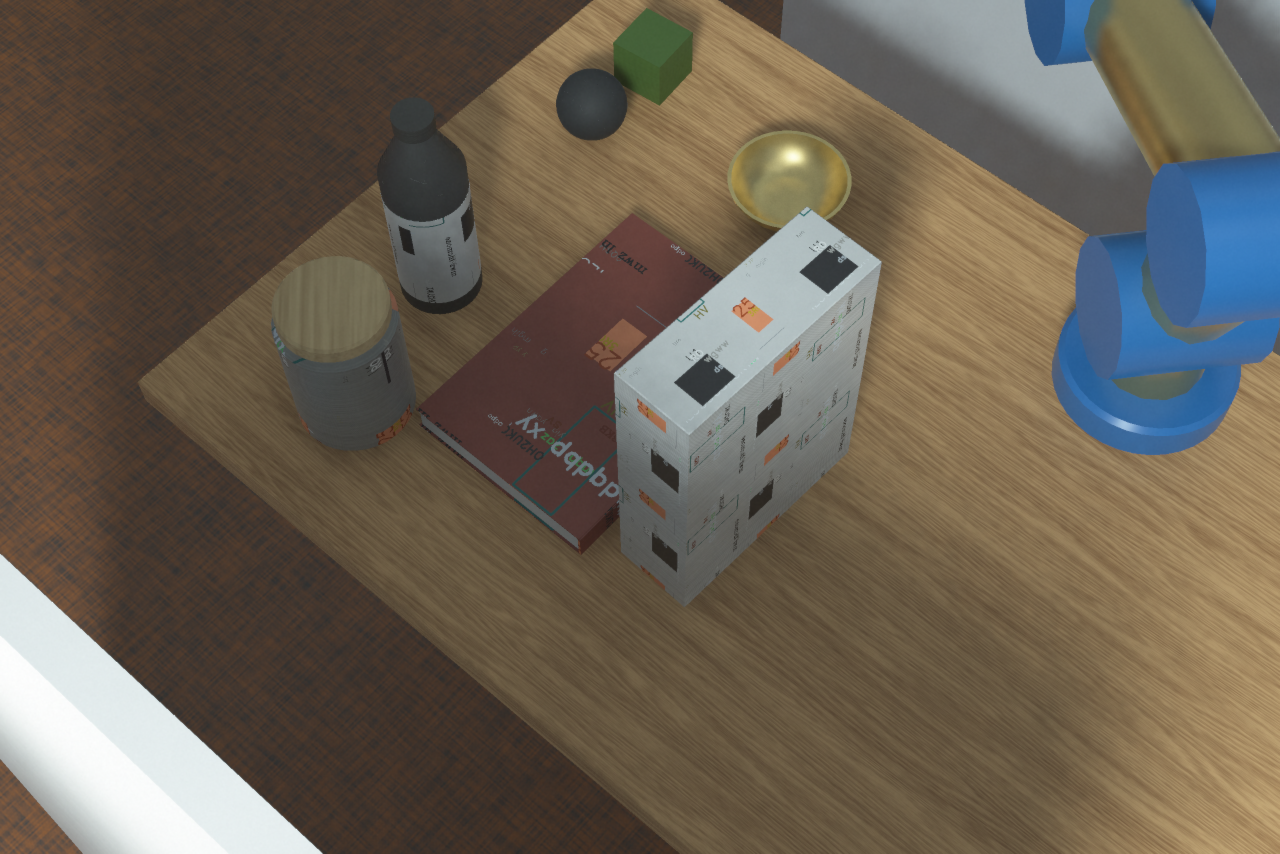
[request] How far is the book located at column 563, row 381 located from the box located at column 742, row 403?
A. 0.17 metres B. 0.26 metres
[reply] B
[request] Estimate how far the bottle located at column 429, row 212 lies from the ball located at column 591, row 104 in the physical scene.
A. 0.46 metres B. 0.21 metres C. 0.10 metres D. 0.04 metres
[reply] B
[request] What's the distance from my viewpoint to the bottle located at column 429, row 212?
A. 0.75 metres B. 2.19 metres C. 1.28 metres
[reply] C
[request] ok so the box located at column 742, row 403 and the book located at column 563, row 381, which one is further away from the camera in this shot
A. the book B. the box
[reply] A
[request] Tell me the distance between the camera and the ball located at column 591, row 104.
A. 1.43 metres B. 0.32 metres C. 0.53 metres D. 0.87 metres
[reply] A
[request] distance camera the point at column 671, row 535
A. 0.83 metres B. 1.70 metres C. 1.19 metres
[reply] C
